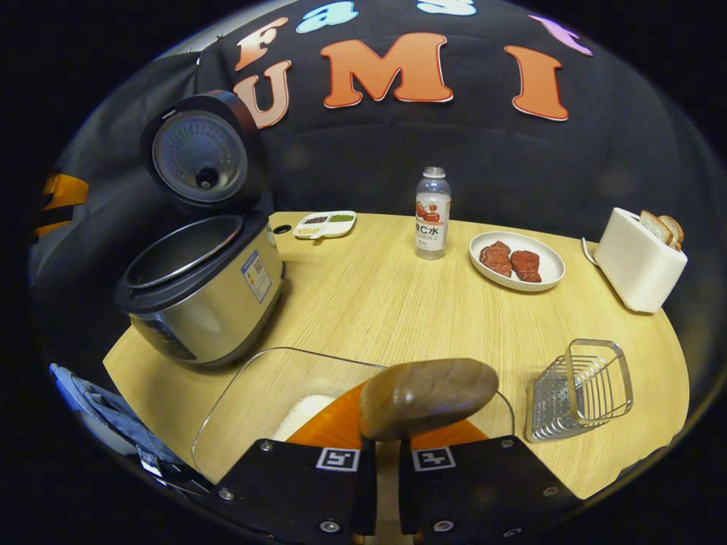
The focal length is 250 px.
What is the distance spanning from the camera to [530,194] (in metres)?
0.502

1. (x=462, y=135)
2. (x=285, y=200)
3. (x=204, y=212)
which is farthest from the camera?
(x=285, y=200)

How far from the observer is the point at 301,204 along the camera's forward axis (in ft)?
2.645

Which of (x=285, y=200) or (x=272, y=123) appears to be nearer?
(x=272, y=123)

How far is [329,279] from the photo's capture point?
42.6 centimetres

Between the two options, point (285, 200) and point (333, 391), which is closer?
point (333, 391)

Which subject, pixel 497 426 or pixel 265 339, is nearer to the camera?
pixel 497 426

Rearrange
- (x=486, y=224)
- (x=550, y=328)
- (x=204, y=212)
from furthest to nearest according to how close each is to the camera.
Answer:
(x=486, y=224), (x=204, y=212), (x=550, y=328)

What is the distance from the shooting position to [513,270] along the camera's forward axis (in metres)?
0.382

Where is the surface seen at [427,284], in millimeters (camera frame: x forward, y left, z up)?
(386, -103, -22)

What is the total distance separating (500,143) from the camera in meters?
0.454

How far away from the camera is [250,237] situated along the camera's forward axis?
0.868 feet

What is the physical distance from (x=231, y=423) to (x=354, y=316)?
23.5 cm

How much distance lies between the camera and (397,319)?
32.2 centimetres

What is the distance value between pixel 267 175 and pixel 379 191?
1.474 feet

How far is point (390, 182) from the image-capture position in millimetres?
645

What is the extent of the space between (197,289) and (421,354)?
0.840 ft

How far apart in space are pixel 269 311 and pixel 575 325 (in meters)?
0.442

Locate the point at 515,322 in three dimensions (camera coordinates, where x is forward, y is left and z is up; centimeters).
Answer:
(28.5, -20.8, -7.9)

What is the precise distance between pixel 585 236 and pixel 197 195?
921 millimetres

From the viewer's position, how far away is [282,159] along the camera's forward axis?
2.314ft

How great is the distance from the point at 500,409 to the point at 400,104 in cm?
71.4

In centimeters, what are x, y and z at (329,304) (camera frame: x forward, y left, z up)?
(36.6, 5.3, -5.5)
